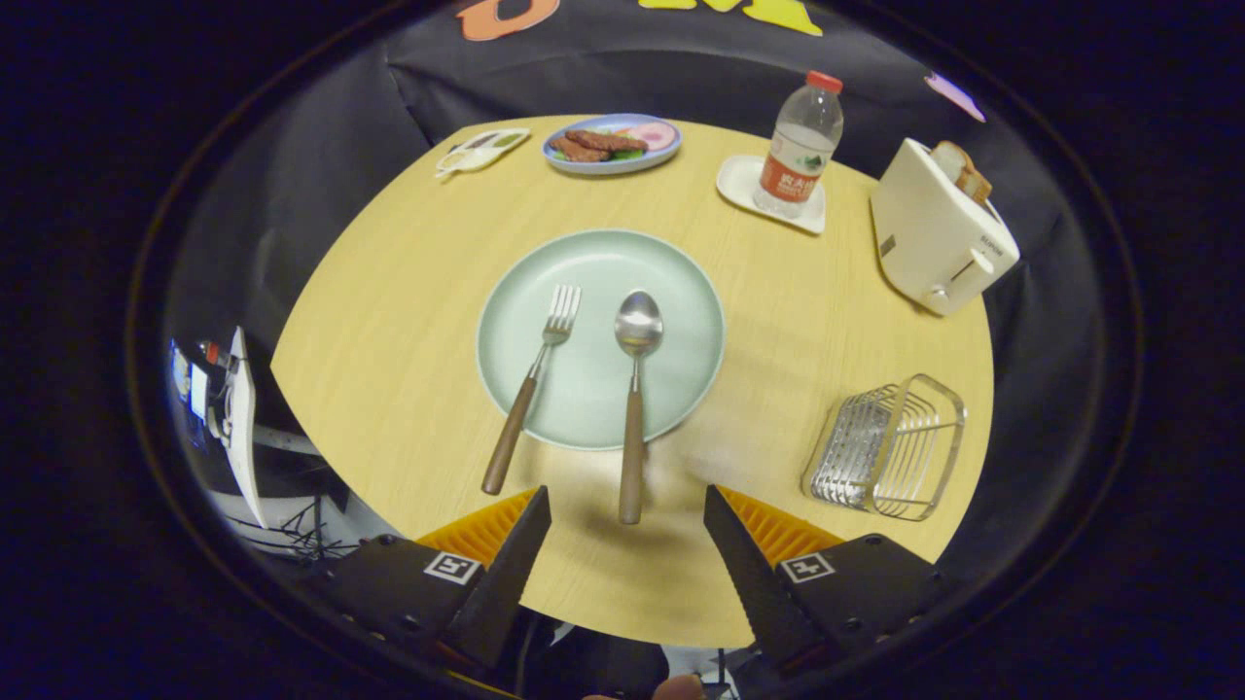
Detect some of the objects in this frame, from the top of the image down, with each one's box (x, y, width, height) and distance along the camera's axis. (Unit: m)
1. brown sausage: [566, 129, 82, 23]; 0.328 m
2. light green plate: [477, 229, 249, 221]; 0.233 m
3. silver fork: [481, 285, 101, 210]; 0.264 m
4. silver spoon: [615, 290, 48, 234]; 0.242 m

